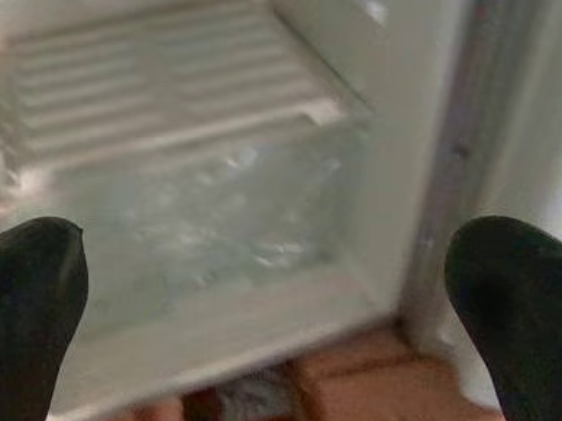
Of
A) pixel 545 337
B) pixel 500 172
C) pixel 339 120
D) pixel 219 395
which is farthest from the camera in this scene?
pixel 219 395

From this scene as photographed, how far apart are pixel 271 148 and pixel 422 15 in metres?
0.189

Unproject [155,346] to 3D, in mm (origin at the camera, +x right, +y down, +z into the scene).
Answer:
(-137, 148, 632)

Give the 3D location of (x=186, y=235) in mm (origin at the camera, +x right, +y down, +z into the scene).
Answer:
(-102, 26, 626)

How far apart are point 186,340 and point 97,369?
9.8 centimetres

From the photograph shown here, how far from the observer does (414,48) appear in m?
0.483

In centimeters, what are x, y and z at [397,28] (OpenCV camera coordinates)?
(9.5, -15.1, 49.5)

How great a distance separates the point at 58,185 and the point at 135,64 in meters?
0.150

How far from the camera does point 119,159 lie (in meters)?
0.502

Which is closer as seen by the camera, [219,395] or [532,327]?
[532,327]

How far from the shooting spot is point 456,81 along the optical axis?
467 mm

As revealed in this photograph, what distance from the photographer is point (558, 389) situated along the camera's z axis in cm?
7.8

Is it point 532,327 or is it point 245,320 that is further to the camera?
point 245,320

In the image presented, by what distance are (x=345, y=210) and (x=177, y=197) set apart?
20.2 centimetres

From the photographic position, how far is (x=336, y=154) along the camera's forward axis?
621 mm

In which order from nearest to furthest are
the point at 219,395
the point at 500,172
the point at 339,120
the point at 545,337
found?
the point at 545,337
the point at 500,172
the point at 339,120
the point at 219,395

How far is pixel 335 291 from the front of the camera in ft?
2.290

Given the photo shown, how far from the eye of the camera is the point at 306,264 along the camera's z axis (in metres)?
0.714

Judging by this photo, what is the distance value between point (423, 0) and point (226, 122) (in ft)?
0.617

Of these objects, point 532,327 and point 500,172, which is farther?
point 500,172

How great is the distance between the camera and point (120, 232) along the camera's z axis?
1.957 feet

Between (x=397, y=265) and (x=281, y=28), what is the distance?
0.279 metres

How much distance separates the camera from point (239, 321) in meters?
0.661
